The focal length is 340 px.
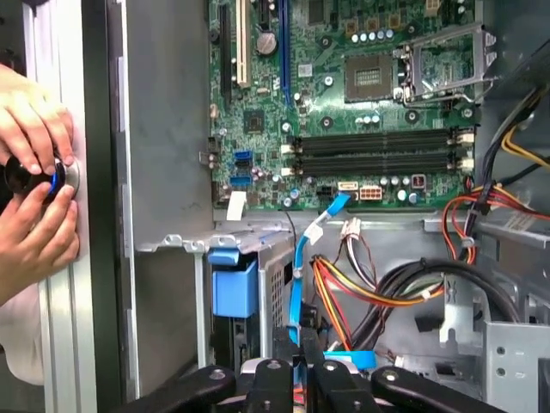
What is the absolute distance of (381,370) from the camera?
0.11 m

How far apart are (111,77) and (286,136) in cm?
17.0

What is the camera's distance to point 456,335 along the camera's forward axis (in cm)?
25.8

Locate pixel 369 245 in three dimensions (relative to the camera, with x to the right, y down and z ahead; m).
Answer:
(0.090, 0.033, 0.323)

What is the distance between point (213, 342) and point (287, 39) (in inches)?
10.79

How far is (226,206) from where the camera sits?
352 millimetres

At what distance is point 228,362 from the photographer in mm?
207

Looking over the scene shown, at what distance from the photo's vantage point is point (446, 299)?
258mm

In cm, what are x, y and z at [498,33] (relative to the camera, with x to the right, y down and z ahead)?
(16.8, -13.3, 25.3)

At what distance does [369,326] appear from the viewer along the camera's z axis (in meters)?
0.27

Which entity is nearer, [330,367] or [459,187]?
[330,367]

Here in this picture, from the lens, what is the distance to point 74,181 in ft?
1.39

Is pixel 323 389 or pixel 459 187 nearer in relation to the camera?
pixel 323 389

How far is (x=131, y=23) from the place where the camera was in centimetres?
21.3

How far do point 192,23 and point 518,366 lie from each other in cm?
35.9

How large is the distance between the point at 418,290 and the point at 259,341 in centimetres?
16.1
